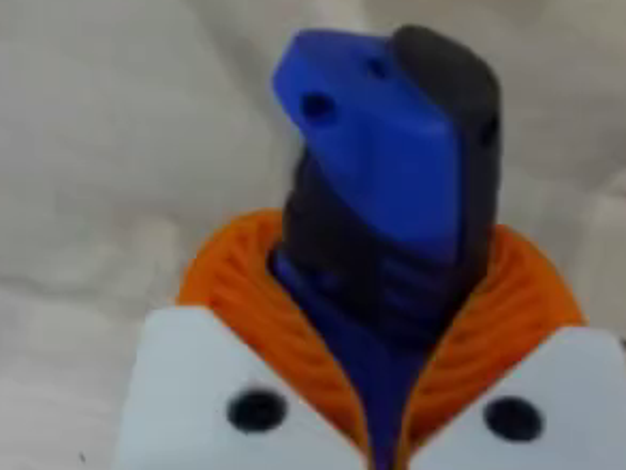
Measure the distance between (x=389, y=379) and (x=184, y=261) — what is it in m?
0.145

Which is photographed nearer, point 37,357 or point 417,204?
point 417,204

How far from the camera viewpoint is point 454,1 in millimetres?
262

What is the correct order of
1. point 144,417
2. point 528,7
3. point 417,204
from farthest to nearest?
point 528,7
point 417,204
point 144,417

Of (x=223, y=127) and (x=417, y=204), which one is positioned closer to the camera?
(x=417, y=204)

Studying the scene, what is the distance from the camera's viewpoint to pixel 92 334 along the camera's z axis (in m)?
0.305

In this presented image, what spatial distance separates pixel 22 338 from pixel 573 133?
0.724 feet

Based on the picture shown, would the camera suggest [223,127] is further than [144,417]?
Yes

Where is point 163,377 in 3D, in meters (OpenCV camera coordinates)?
(-0.024, 0.023, 0.130)

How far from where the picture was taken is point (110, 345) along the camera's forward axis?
0.306 metres

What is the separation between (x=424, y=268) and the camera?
0.534 feet

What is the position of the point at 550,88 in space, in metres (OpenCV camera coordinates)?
(0.086, -0.053, 0.276)

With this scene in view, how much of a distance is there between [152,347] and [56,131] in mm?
160

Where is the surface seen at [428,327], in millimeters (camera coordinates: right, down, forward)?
(25, 20, 165)

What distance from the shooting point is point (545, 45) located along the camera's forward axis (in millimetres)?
269

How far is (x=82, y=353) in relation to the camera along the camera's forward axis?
30.7cm

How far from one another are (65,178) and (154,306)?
0.058 meters

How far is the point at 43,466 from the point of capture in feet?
1.065

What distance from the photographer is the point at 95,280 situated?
0.297m

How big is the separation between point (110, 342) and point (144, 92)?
0.324ft

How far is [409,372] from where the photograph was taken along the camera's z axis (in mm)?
167

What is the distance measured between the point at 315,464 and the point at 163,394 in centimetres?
2.9

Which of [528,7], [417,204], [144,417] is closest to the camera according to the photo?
[144,417]
